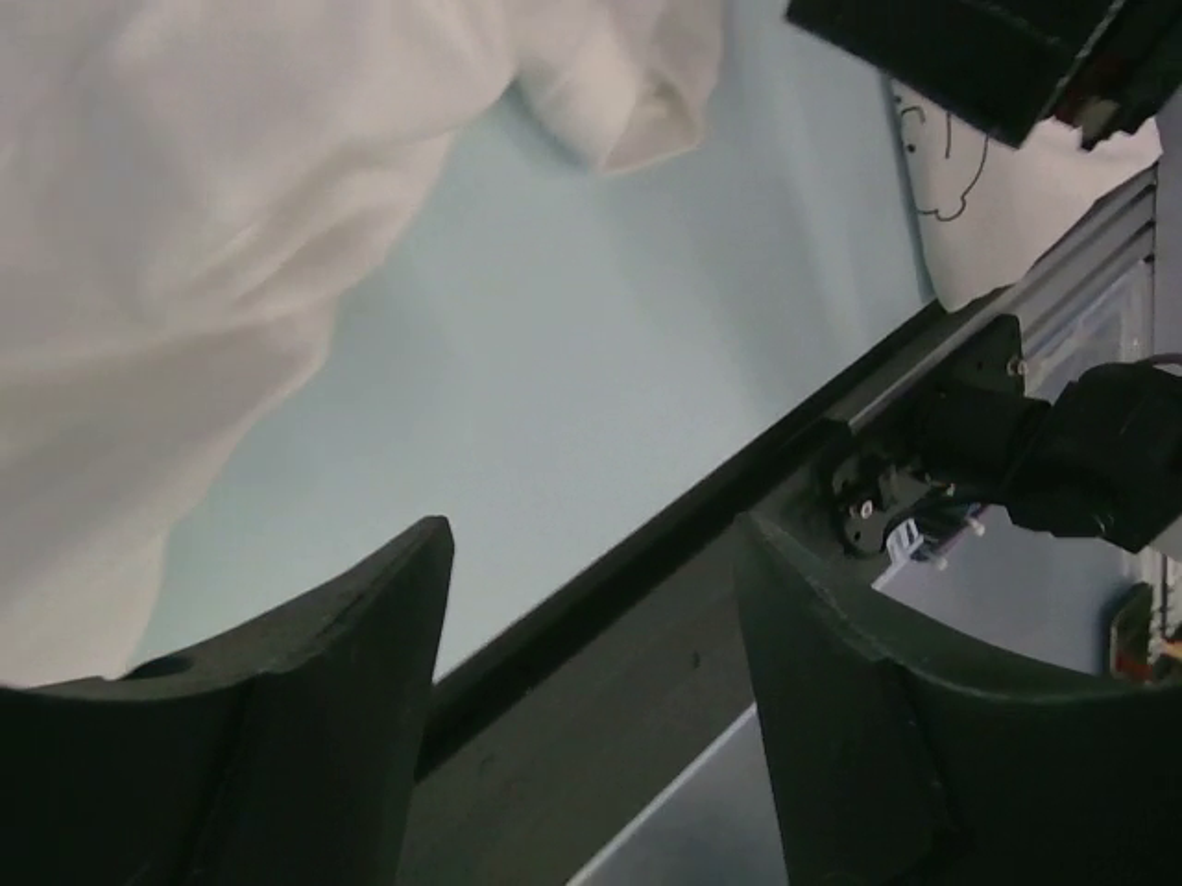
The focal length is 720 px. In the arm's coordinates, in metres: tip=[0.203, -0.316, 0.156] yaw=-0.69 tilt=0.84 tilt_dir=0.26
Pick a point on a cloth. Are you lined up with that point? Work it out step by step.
Cloth: at (222, 222)
Where the gripper would land if lowered straight down: (375, 419)
Offset right in the picture ≈ -0.047 m
Offset up in the picture ≈ 0.071 m
Picture right, in the arm's axes = (cos(yaw), sin(yaw)) = (cos(-0.69), sin(-0.69)) = (0.771, -0.637)
Picture up, in the arm's axes = (-sin(yaw), cos(yaw)) = (0.637, 0.771)
Move = offset right × picture right + offset up × picture up = -0.047 × (0.771, -0.637) + 0.071 × (0.637, 0.771) = (0.009, 0.085) m
Target = tip + move = (0.203, -0.316) + (0.009, 0.085) = (0.212, -0.231) m
Distance to move = √(0.009² + 0.085²) = 0.085 m
Lined up (within 0.02 m)? 0.085 ≥ 0.02, so no
